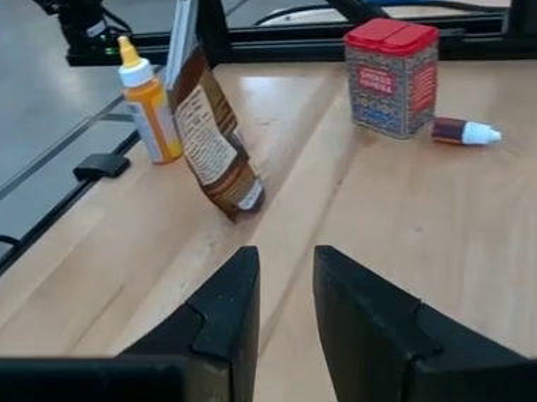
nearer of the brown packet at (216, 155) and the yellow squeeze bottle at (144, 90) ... brown packet
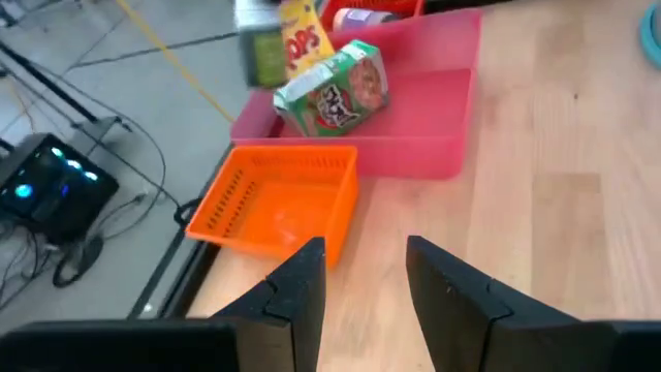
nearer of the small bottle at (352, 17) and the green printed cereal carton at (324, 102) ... green printed cereal carton
